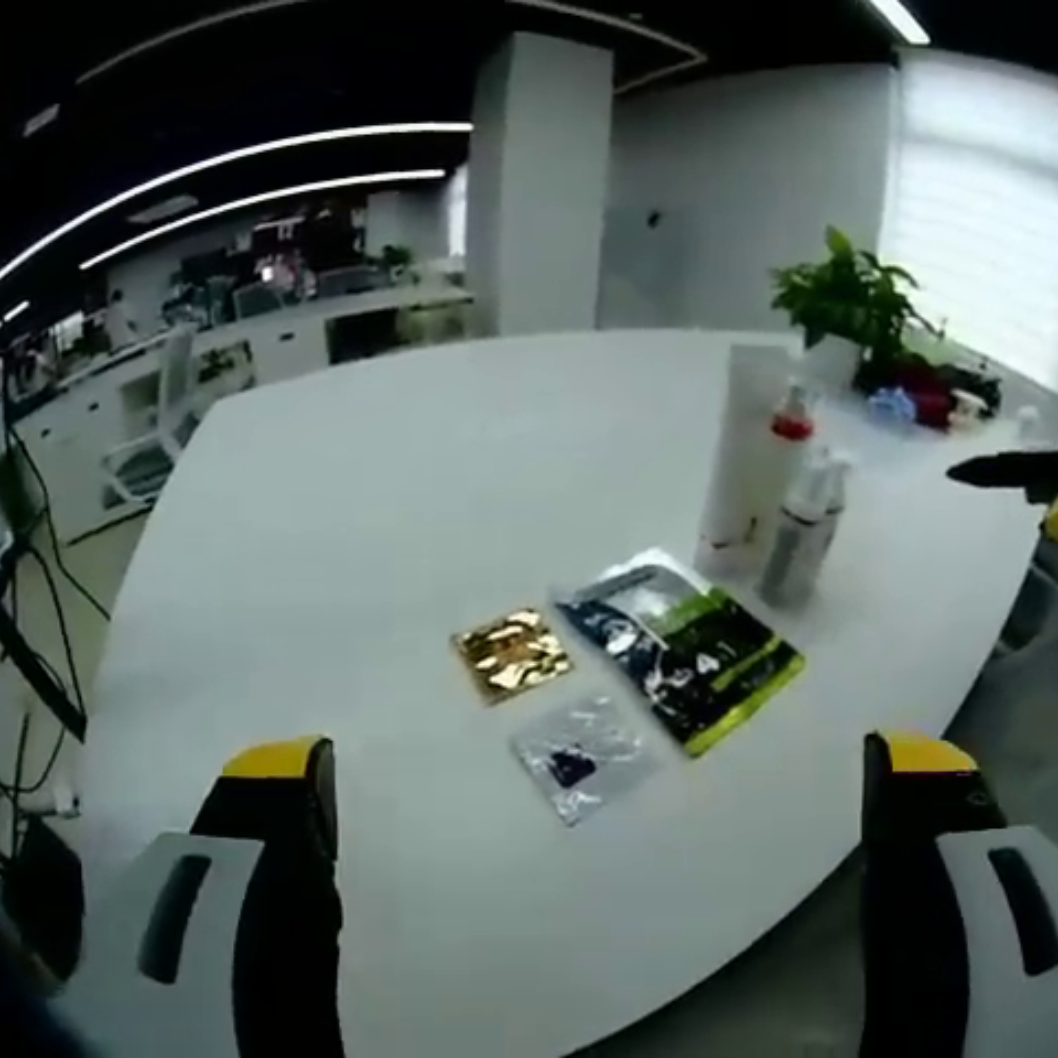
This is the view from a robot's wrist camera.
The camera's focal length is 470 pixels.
If the crinkled gold foil packet at x=512, y=655 were pushed toward the left edge of the photo, would it get horizontally farther from the plant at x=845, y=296? yes
To narrow the gap between the plant and the crinkled gold foil packet at x=512, y=655 by nudging only the crinkled gold foil packet at x=512, y=655, which side of the crinkled gold foil packet at x=512, y=655 do you touch, right or left, in the camera's view? left
Making a collage where they overlap and the real depth order is kept, which of the crinkled gold foil packet at x=512, y=655 or the plant goes in front? the crinkled gold foil packet
If the items were listed from top to bottom as they appear in the image, would the plant come after the crinkled gold foil packet at x=512, y=655? no
